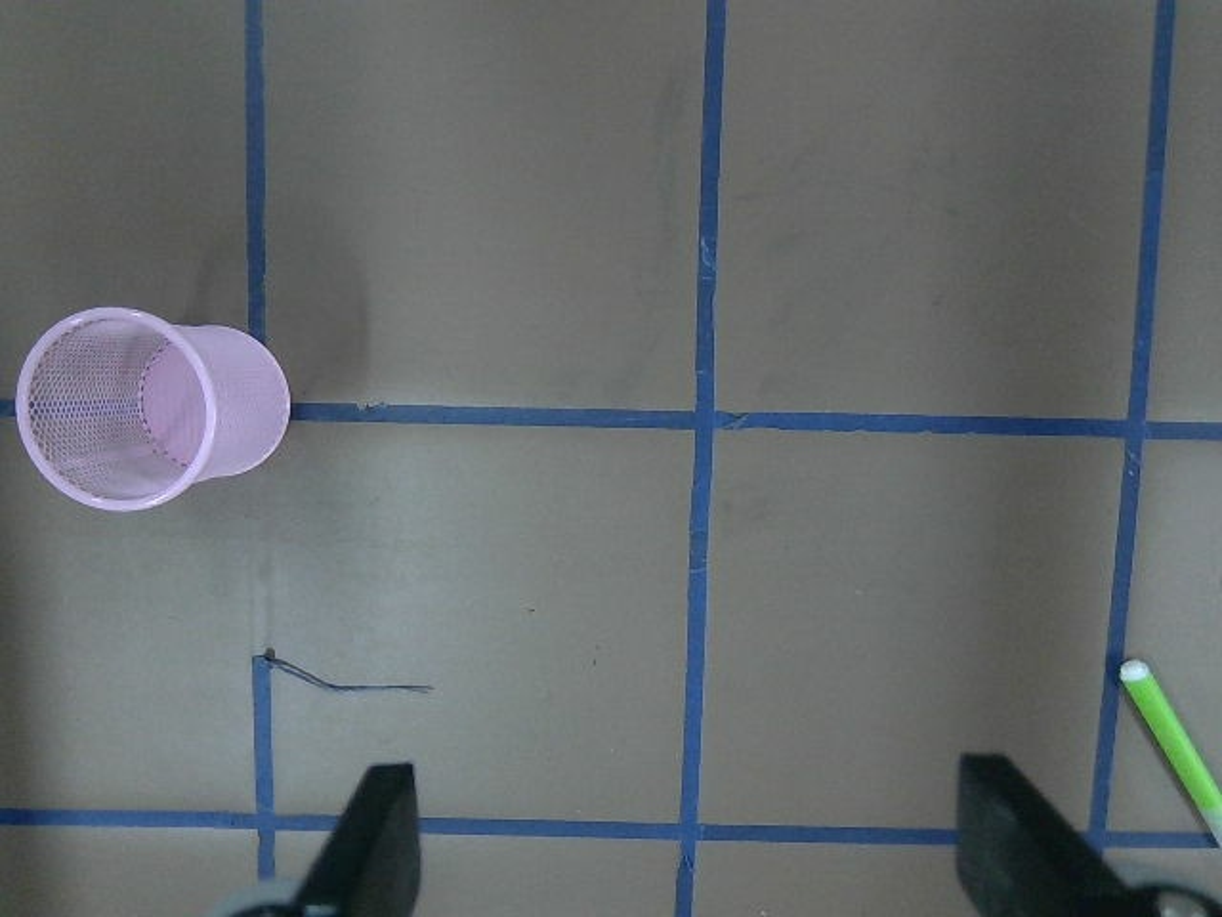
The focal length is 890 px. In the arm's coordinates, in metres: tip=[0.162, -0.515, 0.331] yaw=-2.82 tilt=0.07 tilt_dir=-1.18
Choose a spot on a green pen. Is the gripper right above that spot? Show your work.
Green pen: at (1138, 679)
Where the gripper would land: (641, 533)
Error right in the image ≈ 0.276 m
Error up in the image ≈ -0.086 m
Image right, in the arm's axes = (cos(yaw), sin(yaw)) = (cos(-2.82), sin(-2.82)) = (-0.949, -0.316)
Image up, in the arm's axes = (-sin(yaw), cos(yaw)) = (0.316, -0.949)
Move = error right × image right + error up × image up = 0.276 × (-0.949, -0.316) + (-0.086) × (0.316, -0.949) = (-0.289, -0.006) m
Target = tip + move = (0.162, -0.515) + (-0.289, -0.006) = (-0.127, -0.521) m
Distance to move = √((-0.289)² + (-0.006)²) = 0.289 m
Lined up (within 0.02 m)? 0.289 ≥ 0.02, so no
